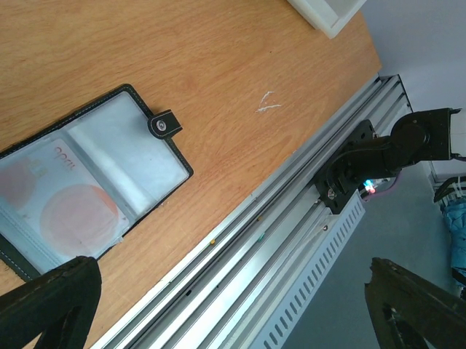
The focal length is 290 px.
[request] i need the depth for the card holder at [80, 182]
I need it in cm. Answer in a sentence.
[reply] The distance between the lens and the card holder at [80, 182] is 21.6 centimetres.
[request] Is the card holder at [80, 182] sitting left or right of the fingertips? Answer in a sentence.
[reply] Horizontally, the card holder at [80, 182] is offset from the gripper to the left.
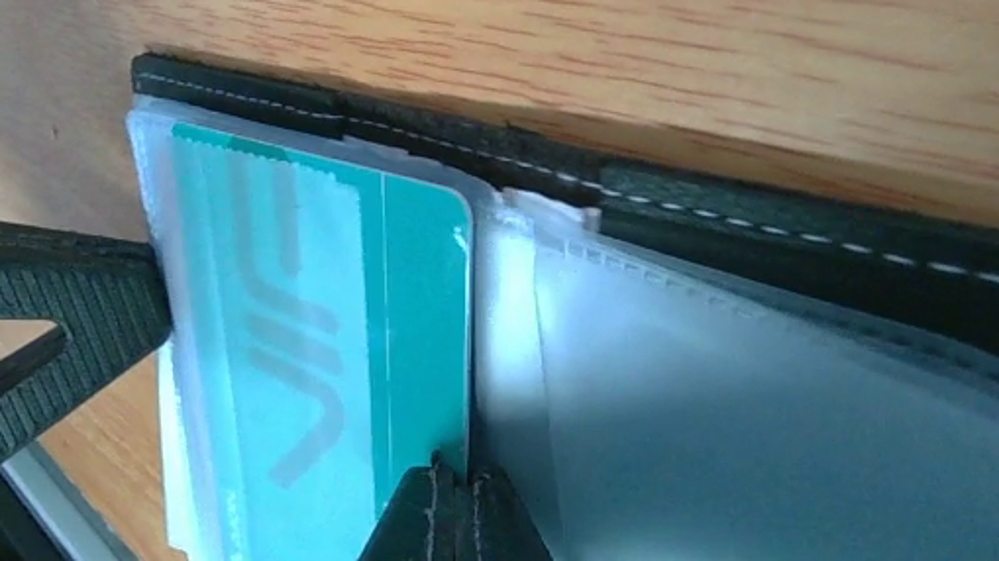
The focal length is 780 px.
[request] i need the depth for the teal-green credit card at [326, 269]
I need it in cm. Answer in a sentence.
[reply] The distance between the lens and the teal-green credit card at [326, 269] is 9.9 centimetres.
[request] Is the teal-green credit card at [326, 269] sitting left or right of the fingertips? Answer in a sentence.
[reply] Horizontally, the teal-green credit card at [326, 269] is offset from the gripper to the left.
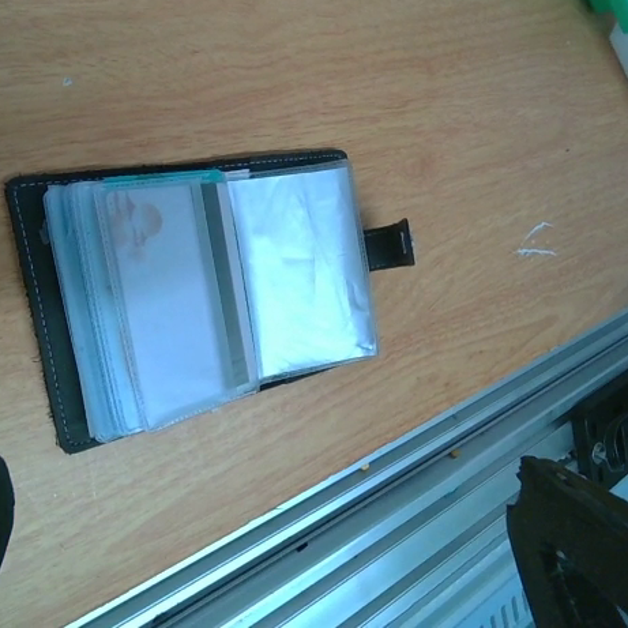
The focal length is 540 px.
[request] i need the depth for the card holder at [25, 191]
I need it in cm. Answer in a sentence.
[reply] The distance between the lens and the card holder at [25, 191] is 19.0 centimetres.
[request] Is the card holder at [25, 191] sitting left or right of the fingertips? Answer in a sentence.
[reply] Horizontally, the card holder at [25, 191] is offset from the gripper to the left.
